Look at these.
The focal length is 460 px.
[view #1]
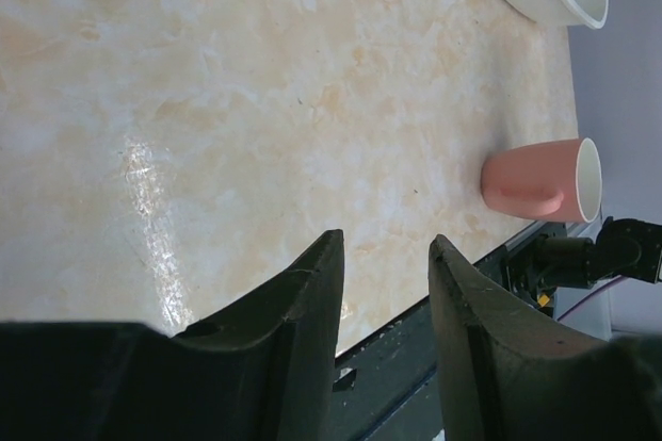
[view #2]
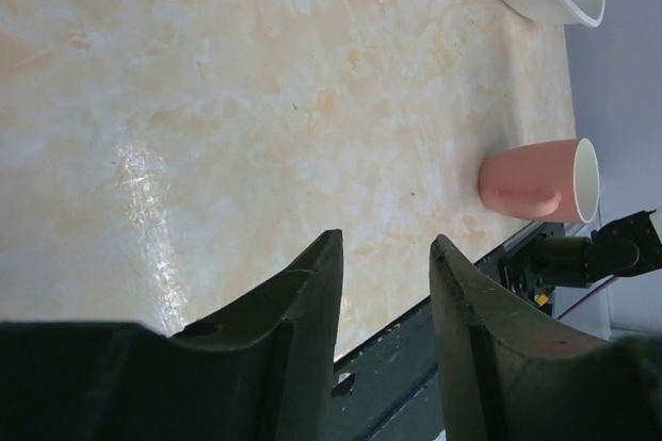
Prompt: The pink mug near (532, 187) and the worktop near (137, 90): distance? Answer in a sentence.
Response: The Euclidean distance from the pink mug near (532, 187) to the worktop near (137, 90) measures 338 mm.

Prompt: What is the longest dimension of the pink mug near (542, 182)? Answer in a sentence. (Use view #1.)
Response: The overall length of the pink mug near (542, 182) works out to 122 mm.

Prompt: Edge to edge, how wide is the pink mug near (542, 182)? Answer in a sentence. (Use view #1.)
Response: Width-wise, the pink mug near (542, 182) comes in at 75 mm.

